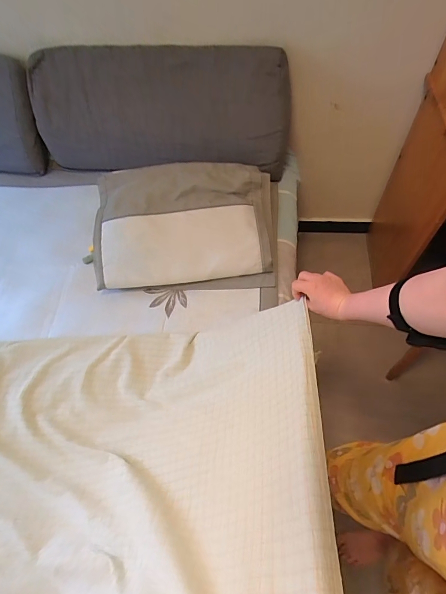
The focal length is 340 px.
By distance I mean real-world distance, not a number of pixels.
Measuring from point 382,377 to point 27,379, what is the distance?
1.250 metres

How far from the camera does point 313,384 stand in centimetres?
55.0

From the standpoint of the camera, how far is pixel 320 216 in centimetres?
170.2

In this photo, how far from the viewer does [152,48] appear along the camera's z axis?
3.578ft

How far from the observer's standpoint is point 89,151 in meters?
1.256

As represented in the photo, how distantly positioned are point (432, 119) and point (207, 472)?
46.34 inches

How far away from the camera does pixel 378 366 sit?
4.518ft

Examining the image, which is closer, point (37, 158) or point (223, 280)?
point (223, 280)

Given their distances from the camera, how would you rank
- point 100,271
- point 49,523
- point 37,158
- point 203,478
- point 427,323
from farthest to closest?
1. point 37,158
2. point 100,271
3. point 49,523
4. point 203,478
5. point 427,323

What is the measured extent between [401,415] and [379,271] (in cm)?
59.6

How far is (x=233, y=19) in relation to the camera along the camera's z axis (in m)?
0.808

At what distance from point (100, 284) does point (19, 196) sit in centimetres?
57.0

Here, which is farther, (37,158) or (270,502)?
(37,158)

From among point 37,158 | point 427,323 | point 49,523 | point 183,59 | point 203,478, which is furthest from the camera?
point 37,158

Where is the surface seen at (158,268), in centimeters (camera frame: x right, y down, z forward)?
(-19.3, -8.6, 100.8)

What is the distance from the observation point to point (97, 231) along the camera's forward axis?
1.034 metres

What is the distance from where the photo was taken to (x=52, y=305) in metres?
1.030

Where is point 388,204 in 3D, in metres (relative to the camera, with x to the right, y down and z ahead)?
(0.719, -0.404, 1.473)

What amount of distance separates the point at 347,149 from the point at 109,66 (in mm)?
973

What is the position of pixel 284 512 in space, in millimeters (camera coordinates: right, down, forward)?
(82, 287, 452)

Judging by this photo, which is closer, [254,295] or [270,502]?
[270,502]

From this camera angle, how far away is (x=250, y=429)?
0.610 metres

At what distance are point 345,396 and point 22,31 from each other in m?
1.719
